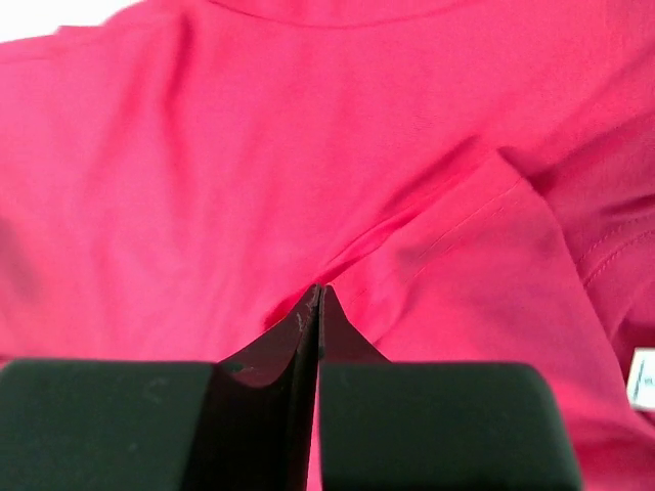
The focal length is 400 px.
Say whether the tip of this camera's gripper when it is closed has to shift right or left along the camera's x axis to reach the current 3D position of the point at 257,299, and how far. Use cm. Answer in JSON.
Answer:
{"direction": "left", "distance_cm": 3.9}

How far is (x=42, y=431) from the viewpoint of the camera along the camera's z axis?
0.101 ft

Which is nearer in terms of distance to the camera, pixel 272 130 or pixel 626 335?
pixel 626 335

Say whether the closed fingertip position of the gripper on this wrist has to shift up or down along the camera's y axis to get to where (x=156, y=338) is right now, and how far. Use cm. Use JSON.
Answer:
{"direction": "down", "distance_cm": 4.8}

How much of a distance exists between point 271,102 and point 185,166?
0.216ft

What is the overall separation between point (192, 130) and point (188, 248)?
0.069 m

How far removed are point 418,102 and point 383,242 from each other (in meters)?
0.063

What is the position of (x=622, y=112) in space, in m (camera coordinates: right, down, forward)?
(0.097, -0.044, 0.135)

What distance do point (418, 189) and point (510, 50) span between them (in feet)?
0.199

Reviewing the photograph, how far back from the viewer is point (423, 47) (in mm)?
154

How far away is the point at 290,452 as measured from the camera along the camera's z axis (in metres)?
0.063

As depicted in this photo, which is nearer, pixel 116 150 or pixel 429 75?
pixel 429 75

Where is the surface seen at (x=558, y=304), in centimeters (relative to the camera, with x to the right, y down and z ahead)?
(9.0, 2.5, 16.2)

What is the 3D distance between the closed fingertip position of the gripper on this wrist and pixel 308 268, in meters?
0.060

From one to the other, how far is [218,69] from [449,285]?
0.486 ft

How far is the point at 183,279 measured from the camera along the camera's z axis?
0.249m

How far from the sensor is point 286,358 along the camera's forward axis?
8.2 centimetres

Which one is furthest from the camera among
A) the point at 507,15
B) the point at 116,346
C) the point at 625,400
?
the point at 116,346

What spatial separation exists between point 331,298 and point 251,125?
0.348 feet

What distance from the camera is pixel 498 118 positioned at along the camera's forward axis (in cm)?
15.1

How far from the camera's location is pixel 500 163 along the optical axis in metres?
0.155

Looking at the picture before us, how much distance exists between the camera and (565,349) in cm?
16.6

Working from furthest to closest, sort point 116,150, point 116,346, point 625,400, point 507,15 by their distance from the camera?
point 116,346 → point 116,150 → point 625,400 → point 507,15

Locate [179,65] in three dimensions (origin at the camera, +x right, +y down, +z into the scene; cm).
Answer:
(-7.8, -8.8, 19.9)

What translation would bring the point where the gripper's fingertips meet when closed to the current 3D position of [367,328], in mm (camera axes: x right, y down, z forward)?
(22, 24, 54)

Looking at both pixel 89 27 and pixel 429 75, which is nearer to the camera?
pixel 429 75

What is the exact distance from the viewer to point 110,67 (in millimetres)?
217
